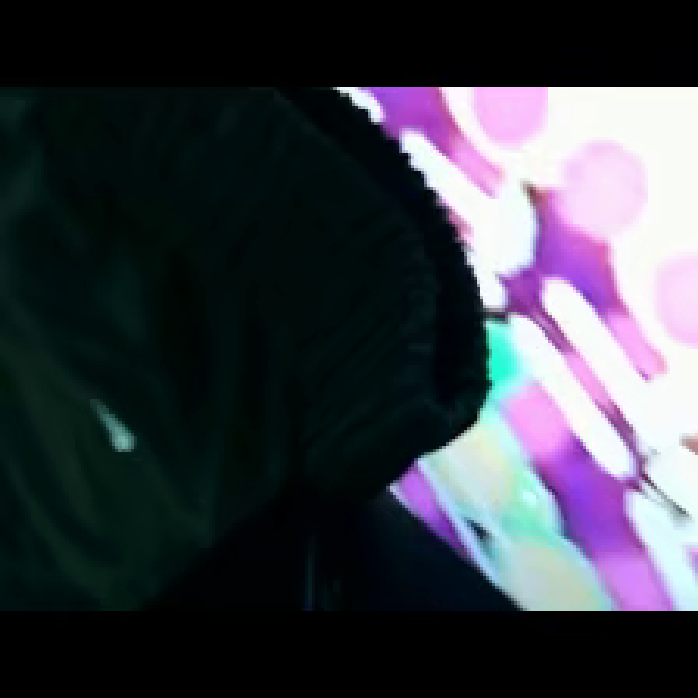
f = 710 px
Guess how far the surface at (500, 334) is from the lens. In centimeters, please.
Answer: Along the camera's viewing axis, the surface at (500, 334) is 15.6 centimeters out.
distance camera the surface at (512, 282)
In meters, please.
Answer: In this image, the depth of the surface at (512, 282) is roughly 0.149 meters.
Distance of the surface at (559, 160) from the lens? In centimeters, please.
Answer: The estimated depth of the surface at (559, 160) from the camera is 13.4 centimeters.
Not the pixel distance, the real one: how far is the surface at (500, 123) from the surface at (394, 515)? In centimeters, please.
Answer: The vector from the surface at (500, 123) to the surface at (394, 515) has a length of 8.0 centimeters.
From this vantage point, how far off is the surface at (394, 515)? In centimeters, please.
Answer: In camera coordinates, the surface at (394, 515) has a depth of 13.6 centimeters.
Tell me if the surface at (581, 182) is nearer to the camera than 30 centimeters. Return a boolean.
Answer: True
